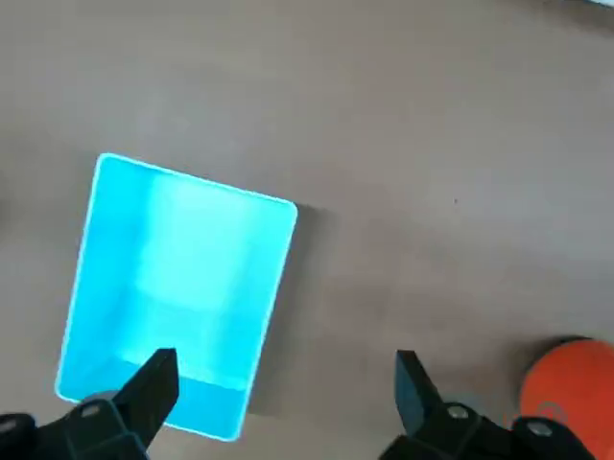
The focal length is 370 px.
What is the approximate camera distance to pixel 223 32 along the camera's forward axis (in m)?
0.497

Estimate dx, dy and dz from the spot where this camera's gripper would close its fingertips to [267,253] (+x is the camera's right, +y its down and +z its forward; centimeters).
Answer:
(-5.2, -2.4, 38.4)

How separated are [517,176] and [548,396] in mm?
302

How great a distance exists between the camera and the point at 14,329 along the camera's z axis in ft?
1.850

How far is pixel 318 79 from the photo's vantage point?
50.4 centimetres

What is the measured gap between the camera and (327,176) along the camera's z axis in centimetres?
52.3

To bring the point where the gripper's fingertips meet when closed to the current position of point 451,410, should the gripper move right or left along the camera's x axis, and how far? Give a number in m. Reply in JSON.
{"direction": "right", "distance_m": 0.045}

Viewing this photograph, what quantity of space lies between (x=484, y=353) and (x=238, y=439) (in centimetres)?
40.5

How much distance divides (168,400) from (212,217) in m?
0.421

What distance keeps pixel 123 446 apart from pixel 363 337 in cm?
50.6

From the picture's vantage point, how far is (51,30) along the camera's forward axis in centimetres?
50.0

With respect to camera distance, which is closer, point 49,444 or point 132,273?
point 49,444

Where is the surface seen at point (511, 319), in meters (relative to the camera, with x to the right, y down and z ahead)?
(0.302, 0.125, 0.549)

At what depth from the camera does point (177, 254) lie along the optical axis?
1.782 ft

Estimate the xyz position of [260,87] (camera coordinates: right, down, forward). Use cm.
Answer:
(-6.6, -20.2, 50.7)

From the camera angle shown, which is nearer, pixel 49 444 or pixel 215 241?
pixel 49 444

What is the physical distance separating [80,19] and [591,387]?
0.808 m

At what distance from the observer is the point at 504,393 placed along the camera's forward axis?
566 millimetres

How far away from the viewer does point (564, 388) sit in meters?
0.477

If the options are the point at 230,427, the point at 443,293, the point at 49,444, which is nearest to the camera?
the point at 49,444

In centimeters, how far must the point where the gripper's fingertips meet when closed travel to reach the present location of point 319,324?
40.8

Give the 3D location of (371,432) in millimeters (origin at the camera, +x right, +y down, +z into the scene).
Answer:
(99, 310, 579)

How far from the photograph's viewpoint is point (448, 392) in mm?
567

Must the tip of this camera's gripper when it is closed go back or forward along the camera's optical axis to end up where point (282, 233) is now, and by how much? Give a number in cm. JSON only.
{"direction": "forward", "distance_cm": 37.9}

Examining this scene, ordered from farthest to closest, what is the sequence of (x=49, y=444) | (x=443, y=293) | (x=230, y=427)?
(x=443, y=293), (x=230, y=427), (x=49, y=444)

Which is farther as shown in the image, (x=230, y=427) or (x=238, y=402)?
(x=238, y=402)

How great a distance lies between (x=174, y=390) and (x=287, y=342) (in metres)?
0.433
